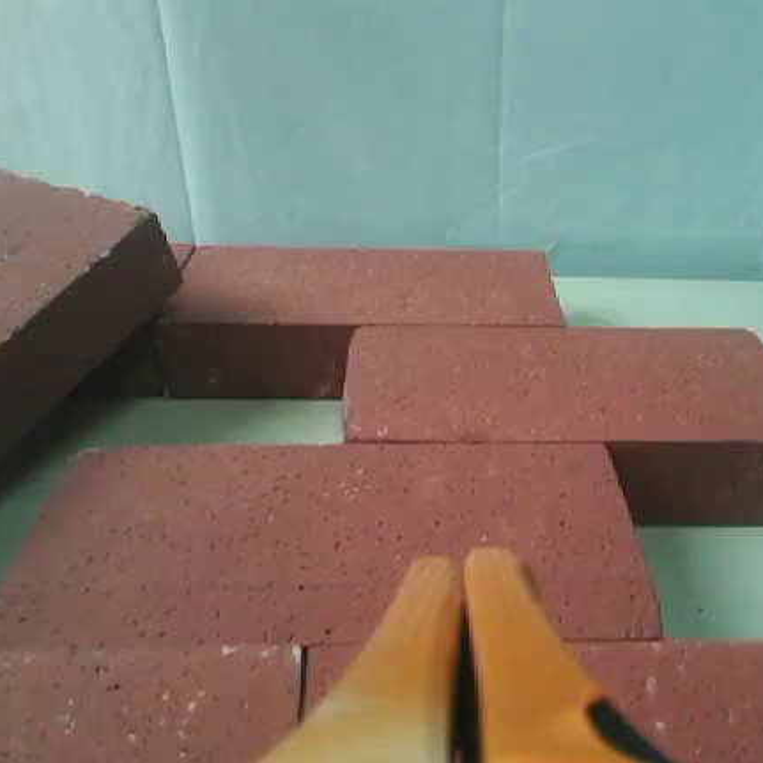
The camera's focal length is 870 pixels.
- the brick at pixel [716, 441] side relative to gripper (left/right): right
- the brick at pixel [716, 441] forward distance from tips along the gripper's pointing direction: 10.5 in
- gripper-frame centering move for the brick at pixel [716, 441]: 4.6 in right; 3.6 in down
